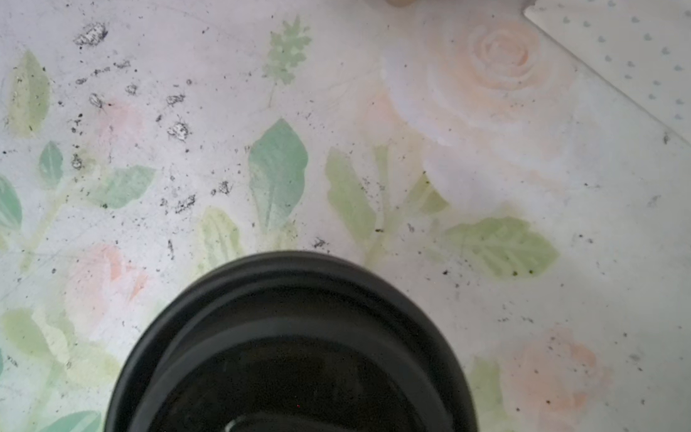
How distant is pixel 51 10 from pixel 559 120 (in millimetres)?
274

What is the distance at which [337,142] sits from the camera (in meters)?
0.218

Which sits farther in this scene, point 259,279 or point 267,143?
point 267,143

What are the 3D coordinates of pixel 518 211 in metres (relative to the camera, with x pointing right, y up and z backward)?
(0.083, 0.002, -0.223)

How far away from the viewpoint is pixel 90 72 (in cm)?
20.9

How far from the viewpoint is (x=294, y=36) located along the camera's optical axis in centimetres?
22.2

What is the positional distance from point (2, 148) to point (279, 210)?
0.497 feet

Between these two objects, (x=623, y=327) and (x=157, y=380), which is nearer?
(x=157, y=380)

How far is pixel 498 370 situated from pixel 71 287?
0.214 metres

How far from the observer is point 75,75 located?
20.8 centimetres

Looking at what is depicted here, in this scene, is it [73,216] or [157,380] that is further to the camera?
[73,216]

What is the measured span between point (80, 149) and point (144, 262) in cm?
6.6

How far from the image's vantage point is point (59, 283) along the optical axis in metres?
0.197

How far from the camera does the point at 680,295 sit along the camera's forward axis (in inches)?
8.90

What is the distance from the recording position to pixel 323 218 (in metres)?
0.213

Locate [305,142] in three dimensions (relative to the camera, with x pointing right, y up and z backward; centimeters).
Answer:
(-2.2, 3.5, -21.6)

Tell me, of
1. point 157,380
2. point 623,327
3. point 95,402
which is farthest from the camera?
point 623,327

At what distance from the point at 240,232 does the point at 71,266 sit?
88mm

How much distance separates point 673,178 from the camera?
9.13 inches

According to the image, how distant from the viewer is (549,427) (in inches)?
8.40

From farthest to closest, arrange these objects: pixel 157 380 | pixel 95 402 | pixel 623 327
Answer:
pixel 623 327
pixel 95 402
pixel 157 380

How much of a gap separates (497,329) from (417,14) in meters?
0.154

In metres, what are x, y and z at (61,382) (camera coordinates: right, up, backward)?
(-0.142, -0.078, -0.192)
